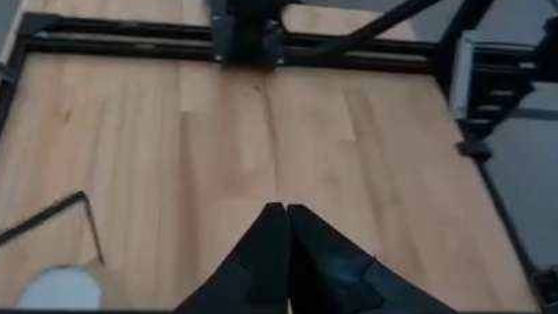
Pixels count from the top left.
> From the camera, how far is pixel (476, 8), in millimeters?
about 757 millimeters
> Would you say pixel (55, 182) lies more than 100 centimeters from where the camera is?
nope
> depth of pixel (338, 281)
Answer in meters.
about 0.068 meters
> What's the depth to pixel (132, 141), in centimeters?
about 64.2 centimeters
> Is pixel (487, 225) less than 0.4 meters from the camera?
nope
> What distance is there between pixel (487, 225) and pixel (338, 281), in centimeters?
about 68.3 centimeters
